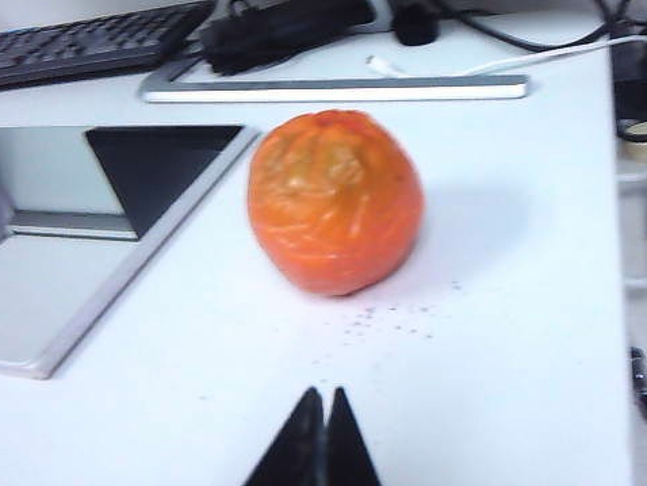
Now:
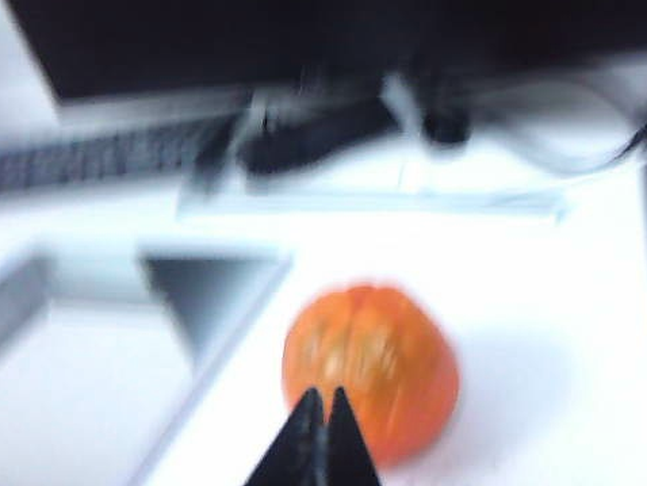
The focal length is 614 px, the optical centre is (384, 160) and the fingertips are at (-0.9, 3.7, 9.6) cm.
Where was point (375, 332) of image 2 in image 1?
[342, 143]
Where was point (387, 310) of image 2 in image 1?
[354, 128]
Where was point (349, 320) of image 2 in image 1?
[315, 135]
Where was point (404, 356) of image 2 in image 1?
[370, 166]
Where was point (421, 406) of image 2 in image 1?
[387, 216]
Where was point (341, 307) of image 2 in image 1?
[307, 127]
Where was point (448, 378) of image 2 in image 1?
[414, 200]
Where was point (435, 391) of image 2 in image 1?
[400, 206]
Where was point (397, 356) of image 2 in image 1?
[363, 165]
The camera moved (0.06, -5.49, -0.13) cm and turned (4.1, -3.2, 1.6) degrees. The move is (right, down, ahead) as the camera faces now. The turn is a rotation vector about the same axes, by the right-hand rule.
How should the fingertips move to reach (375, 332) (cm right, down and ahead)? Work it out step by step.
In image 1: (342, 143)
Lens distortion: small
Corrected for the turn = (342, 143) rotated by (-4.1, 3.2, -1.6) degrees = (377, 188)
Disparity in y = 188 − 332 = -144 px
Pixels from centre = 188 − 160 = 28 px
Depth = (focal length × move down − pixels from centre × move ahead) / disparity = (614 × (-5.49) − 28 × (-0.13)) / (-144) = (-3370.86 − (-3.64)) / (-144) = -3367.22 / (-144) = 23.4 cm
Right of the camera = (x − centre x) × depth / focal length = (375 − 384) × 23.4 / 614 = -0.3 cm
Down from the camera = (y − centre y) × depth / focal length = (332 − 160) × 23.4 / 614 = 6.6 cm
Offset = (right, down, depth) − fingertips = (-0.3, 6.6, 23.4) − (-0.9, 3.7, 9.6) = (0.6, 2.9, 13.8) cm
Between the fingers? no
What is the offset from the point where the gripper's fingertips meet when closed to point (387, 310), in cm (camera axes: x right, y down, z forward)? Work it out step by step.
In image 1: (354, 128)
Lens distortion: small
Corrected for the turn = (354, 128) rotated by (-4.1, 3.2, -1.6) degrees = (388, 172)
Disparity in y = 172 − 310 = -138 px
Pixels from centre = 172 − 160 = 12 px
Depth = (focal length × move down − pixels from centre × move ahead) / disparity = (614 × (-5.49) − 12 × (-0.13)) / (-138) = (-3370.86 − (-1.56)) / (-138) = -3369.3 / (-138) = 24.4 cm
Right of the camera = (x − centre x) × depth / focal length = (387 − 384) × 24.4 / 614 = 0.1 cm
Down from the camera = (y − centre y) × depth / focal length = (310 − 160) × 24.4 / 614 = 6.0 cm
Offset = (right, down, depth) − fingertips = (0.1, 6.0, 24.4) − (-0.9, 3.7, 9.6) = (1.0, 2.3, 14.8) cm
Between the fingers? no
